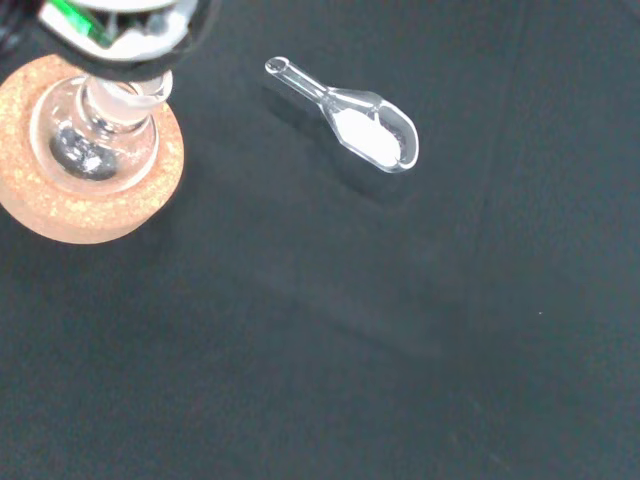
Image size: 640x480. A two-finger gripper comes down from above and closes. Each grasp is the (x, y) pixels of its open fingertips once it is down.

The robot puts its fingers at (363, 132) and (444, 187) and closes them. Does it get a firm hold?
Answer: No

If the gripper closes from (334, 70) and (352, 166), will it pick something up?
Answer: Yes

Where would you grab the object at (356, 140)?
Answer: [[344, 164], [364, 78]]

